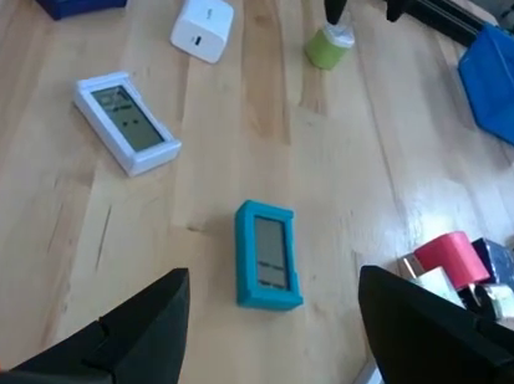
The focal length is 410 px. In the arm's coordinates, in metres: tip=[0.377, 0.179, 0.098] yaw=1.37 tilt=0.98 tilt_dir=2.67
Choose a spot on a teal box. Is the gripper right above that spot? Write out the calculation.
Teal box: pixel (268, 290)
Where the gripper would land: (178, 374)
Error right in the picture ~ 0.044 m
Error up in the picture ~ 0.047 m
Picture right, in the arm's axes = (cos(yaw), sin(yaw)) = (cos(1.37), sin(1.37)) = (0.199, 0.980)
Picture up, in the arm's axes = (-sin(yaw), cos(yaw)) = (-0.980, 0.199)
Move = error right * picture right + error up * picture up = 0.044 * (0.199, 0.980) + 0.047 * (-0.980, 0.199) = (-0.037, 0.052) m
Target = tip + move = (0.377, 0.179) + (-0.037, 0.052) = (0.340, 0.231) m
Distance to move = sqrt((-0.037)**2 + 0.052**2) = 0.064 m
Lined up (within 0.02 m)? 0.064 >= 0.02, so no
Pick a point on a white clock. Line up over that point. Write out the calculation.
White clock: pixel (143, 147)
Where the gripper would land: (178, 374)
Error right in the picture ~ -0.039 m
Error up in the picture ~ 0.120 m
Picture right, in the arm's axes = (cos(yaw), sin(yaw)) = (cos(1.37), sin(1.37)) = (0.199, 0.980)
Picture up, in the arm's axes = (-sin(yaw), cos(yaw)) = (-0.980, 0.199)
Move = error right * picture right + error up * picture up = -0.039 * (0.199, 0.980) + 0.120 * (-0.980, 0.199) = (-0.125, -0.014) m
Target = tip + move = (0.377, 0.179) + (-0.125, -0.014) = (0.252, 0.165) m
Distance to move = sqrt((-0.125)**2 + (-0.014)**2) = 0.126 m
Already lined up (within 0.02 m)? 0.126 >= 0.02, so no
